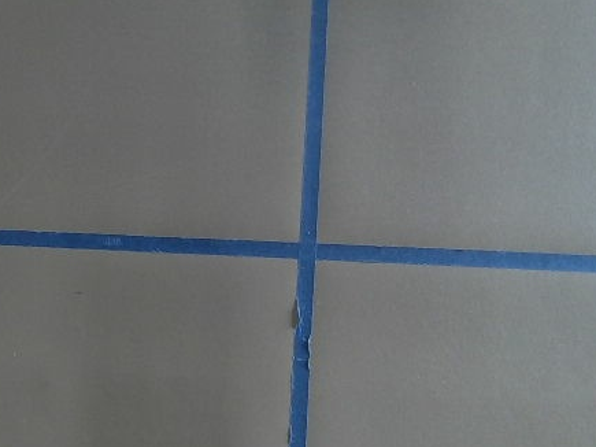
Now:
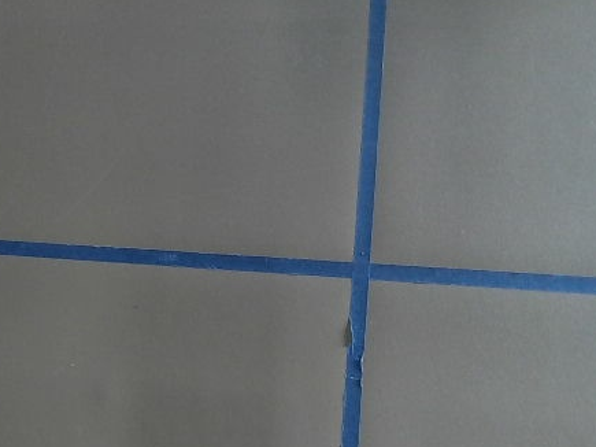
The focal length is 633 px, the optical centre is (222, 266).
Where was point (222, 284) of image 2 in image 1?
[167, 267]
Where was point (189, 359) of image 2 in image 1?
[135, 345]
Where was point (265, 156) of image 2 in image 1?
[209, 136]
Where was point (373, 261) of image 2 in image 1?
[319, 241]
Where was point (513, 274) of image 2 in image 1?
[458, 252]
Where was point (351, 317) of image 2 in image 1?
[298, 298]
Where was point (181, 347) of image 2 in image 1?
[126, 333]
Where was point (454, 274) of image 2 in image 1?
[399, 253]
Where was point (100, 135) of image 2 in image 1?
[39, 116]
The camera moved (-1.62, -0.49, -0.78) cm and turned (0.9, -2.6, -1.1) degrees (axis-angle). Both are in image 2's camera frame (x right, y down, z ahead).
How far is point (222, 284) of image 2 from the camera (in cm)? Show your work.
In image 1: (167, 267)
Lens distortion: small
Corrected for the turn = (167, 267) rotated by (-0.9, 2.6, 1.1) degrees = (196, 276)
Disparity in x = 196 − 222 = -26 px
Pixels from centre = 196 − 222 = -26 px
Depth = (focal length × move right − pixels from centre × move ahead) ÷ disparity = (633 × (-1.62) − (-26) × (-0.78)) ÷ (-26) = (-1025.46 − 20.28) ÷ (-26) = -1045.74 ÷ (-26) = 40.2 cm
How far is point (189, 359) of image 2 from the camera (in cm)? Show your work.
In image 1: (135, 345)
Lens distortion: small
Corrected for the turn = (135, 345) rotated by (-0.9, 2.6, 1.1) degrees = (162, 353)
Disparity in x = 162 − 189 = -27 px
Pixels from centre = 162 − 222 = -60 px
Depth = (focal length × move right − pixels from centre × move ahead) ÷ disparity = (633 × (-1.62) − (-60) × (-0.78)) ÷ (-27) = (-1025.46 − 46.8) ÷ (-27) = -1072.26 ÷ (-27) = 39.7 cm
